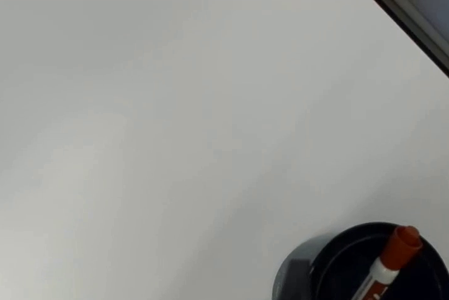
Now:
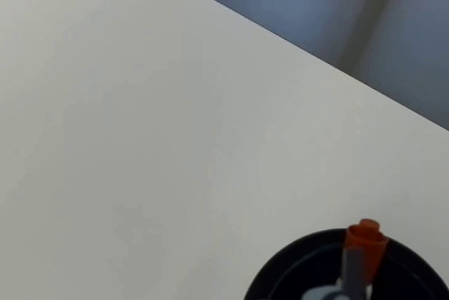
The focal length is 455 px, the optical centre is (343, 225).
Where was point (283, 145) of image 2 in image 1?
[349, 116]
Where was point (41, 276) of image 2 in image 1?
[148, 190]
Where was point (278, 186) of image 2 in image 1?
[336, 152]
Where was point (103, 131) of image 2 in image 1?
[208, 73]
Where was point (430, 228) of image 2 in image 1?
[447, 214]
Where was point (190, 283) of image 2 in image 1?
[253, 219]
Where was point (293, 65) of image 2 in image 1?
[375, 38]
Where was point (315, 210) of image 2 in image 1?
[361, 180]
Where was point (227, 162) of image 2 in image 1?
[300, 122]
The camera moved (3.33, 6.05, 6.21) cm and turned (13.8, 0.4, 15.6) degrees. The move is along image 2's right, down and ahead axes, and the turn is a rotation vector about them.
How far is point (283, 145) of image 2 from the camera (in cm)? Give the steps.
Match in image 1: (349, 116)
Lens distortion: small
With the camera's turn undone = (349, 116) rotated by (-13.8, -0.4, -15.6) degrees = (332, 229)
Parallax in y = 229 - 145 = 84 px
Pixels from centre = 229 - 225 = 4 px
Depth = (focal length * move down - pixels from centre * move ahead) / parallax = (455 * 6.05 - 4 * 6.21) / 84 = (2752.75 - 24.84) / 84 = 2727.91 / 84 = 32.5 cm
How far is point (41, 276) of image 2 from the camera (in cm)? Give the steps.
Match in image 1: (148, 190)
Lens distortion: small
With the camera's turn undone = (148, 190) rotated by (-13.8, -0.4, -15.6) degrees = (152, 355)
Parallax in x = 152 - 41 = 111 px
Pixels from centre = 152 - 343 = -191 px
Depth = (focal length * move right - pixels from centre * move ahead) / parallax = (455 * 3.33 - (-191) * 6.21) / 111 = (1515.15 - (-1186.11)) / 111 = 2701.26 / 111 = 24.3 cm
